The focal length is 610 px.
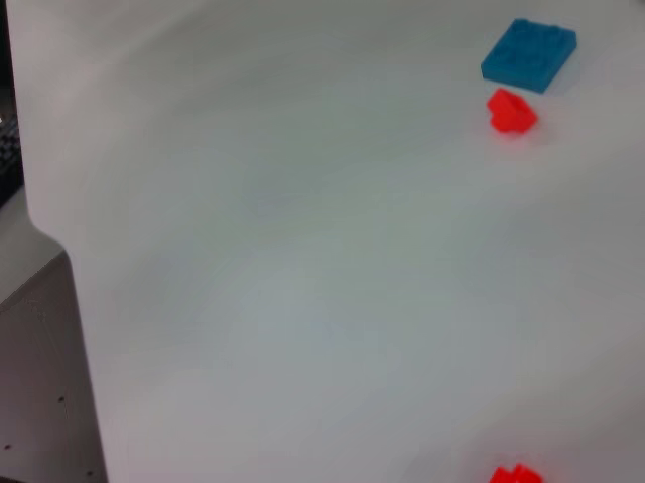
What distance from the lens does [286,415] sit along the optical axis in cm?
26.1

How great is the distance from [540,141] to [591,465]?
0.14 metres

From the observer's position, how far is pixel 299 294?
28.9 cm

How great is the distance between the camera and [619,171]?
258 millimetres

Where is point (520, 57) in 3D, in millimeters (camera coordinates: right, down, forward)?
(92, -89, 295)

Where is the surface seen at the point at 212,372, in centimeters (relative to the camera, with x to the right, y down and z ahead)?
(-5.5, 6.1, 28.6)

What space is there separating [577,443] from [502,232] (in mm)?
90

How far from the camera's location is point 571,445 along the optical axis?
0.21m

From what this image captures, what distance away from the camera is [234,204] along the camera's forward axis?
1.104 feet

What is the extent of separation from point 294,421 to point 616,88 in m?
0.21

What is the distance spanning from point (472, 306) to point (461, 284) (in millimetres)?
11

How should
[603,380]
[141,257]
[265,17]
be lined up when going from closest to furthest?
[603,380] < [141,257] < [265,17]

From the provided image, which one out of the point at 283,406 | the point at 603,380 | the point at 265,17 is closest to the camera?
the point at 603,380

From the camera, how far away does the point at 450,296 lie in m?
0.26

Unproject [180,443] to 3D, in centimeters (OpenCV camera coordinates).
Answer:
(-6.6, 8.9, 27.4)

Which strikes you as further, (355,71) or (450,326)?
(355,71)

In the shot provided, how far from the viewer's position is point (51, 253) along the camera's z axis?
714 mm

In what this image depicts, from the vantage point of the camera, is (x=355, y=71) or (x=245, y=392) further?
(x=355, y=71)

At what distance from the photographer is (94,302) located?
34.1 centimetres

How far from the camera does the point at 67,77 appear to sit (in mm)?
476

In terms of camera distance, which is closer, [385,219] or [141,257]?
[385,219]

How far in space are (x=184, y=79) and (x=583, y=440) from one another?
32.7 centimetres
